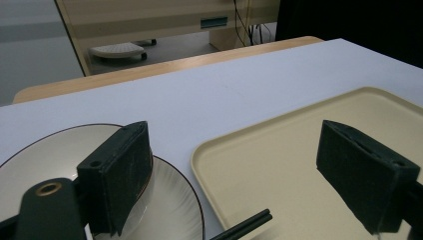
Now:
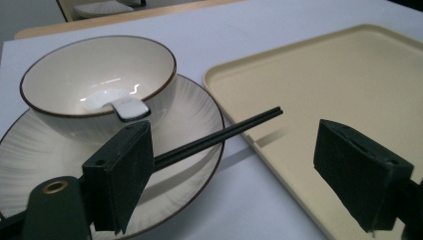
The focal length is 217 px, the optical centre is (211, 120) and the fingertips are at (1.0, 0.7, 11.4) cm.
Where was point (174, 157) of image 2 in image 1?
out of view
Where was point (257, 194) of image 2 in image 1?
out of view
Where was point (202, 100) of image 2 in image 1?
[185, 193]
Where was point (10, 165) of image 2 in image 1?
out of view
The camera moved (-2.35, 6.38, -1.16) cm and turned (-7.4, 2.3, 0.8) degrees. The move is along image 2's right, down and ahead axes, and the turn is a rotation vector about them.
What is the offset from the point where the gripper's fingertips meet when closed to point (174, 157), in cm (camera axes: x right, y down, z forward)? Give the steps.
In image 1: out of view, so can't triangulate
Depth ~ 15.4 cm
Right of the camera = (x - centre x) * depth / focal length = (174 - 211) * 15.4 / 217 = -2.6 cm
Down from the camera = (y - centre y) * depth / focal length = (157 - 120) * 15.4 / 217 = 2.6 cm
Offset = (right, down, depth) - fingertips = (-2.6, 2.6, 15.4) - (1.0, 0.7, 11.4) = (-3.6, 1.9, 4.0) cm
Between the fingers? no
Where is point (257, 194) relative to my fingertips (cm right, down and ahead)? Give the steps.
In image 1: out of view, so can't triangulate
Depth ~ 18.3 cm
Right of the camera = (x - centre x) * depth / focal length = (257 - 211) * 18.3 / 217 = 3.9 cm
Down from the camera = (y - centre y) * depth / focal length = (194 - 120) * 18.3 / 217 = 6.2 cm
Offset = (right, down, depth) - fingertips = (3.9, 6.2, 18.3) - (1.0, 0.7, 11.4) = (2.9, 5.5, 6.9) cm
Between the fingers? no
